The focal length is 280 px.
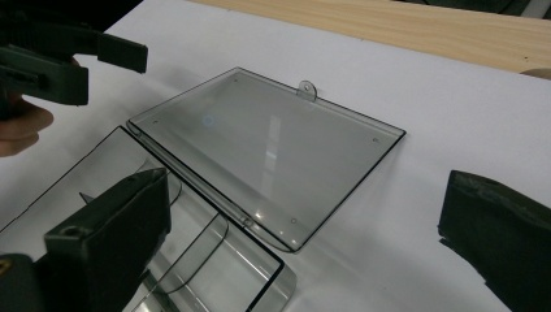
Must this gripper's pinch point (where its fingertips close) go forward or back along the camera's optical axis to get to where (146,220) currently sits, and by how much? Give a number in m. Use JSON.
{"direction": "back", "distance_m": 0.042}

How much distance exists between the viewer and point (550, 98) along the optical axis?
0.615ft

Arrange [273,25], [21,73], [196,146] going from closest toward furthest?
[21,73] < [196,146] < [273,25]

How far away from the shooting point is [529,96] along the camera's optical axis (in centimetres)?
19.2

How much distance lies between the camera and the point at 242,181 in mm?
221

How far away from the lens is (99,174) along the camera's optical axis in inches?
9.14

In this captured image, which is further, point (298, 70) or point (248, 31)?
point (248, 31)

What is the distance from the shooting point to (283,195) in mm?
203

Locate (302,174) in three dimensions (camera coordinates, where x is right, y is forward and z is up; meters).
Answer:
(0.020, 0.209, -0.014)

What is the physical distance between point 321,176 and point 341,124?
4.9cm

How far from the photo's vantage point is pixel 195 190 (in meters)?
0.171

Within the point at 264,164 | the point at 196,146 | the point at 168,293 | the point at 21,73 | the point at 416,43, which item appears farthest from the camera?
the point at 416,43

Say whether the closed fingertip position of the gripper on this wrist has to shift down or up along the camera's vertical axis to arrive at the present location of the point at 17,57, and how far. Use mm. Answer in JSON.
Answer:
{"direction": "up", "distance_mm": 59}

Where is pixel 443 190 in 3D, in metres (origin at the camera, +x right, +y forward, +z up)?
(0.105, 0.174, -0.021)

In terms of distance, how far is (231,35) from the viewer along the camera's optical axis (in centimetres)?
34.3

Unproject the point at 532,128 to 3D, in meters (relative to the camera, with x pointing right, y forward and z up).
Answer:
(0.165, 0.180, 0.018)

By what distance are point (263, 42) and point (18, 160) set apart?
1.035ft

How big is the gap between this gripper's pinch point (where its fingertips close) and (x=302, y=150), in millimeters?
110

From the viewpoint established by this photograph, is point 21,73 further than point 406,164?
No

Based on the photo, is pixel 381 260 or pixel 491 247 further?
pixel 381 260

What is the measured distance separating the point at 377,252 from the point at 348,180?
0.168 ft

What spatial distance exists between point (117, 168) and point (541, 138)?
1.016 ft

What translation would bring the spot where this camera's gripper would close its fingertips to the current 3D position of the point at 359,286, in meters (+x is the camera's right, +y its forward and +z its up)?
(0.039, 0.046, -0.067)

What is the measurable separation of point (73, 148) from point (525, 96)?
413 mm

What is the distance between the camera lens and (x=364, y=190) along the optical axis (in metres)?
0.189

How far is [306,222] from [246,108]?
127 mm

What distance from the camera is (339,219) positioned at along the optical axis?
183mm
